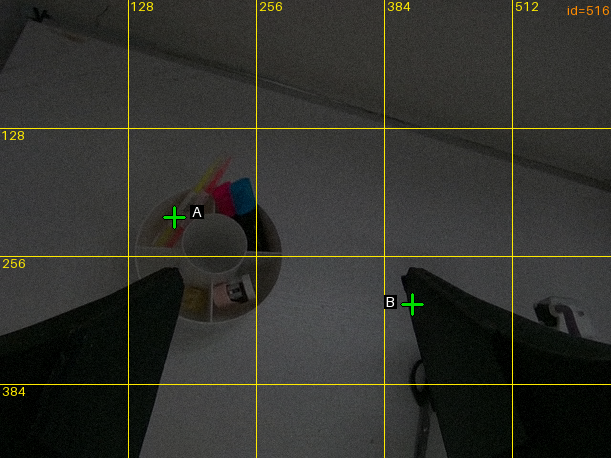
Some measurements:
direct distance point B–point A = 32.5 cm
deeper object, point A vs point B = Point A
